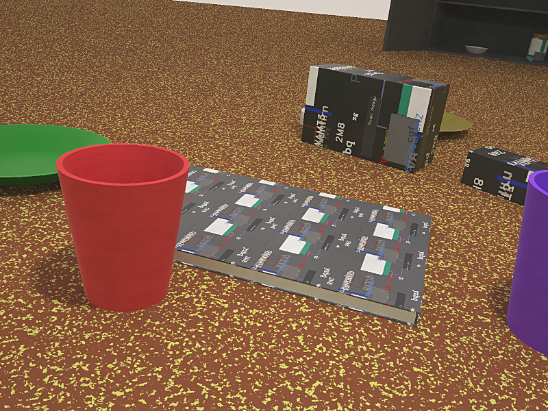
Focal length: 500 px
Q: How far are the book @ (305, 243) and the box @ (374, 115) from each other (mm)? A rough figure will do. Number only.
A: 274
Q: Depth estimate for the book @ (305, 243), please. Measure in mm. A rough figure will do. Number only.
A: 368
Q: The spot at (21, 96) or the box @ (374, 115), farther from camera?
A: spot at (21, 96)
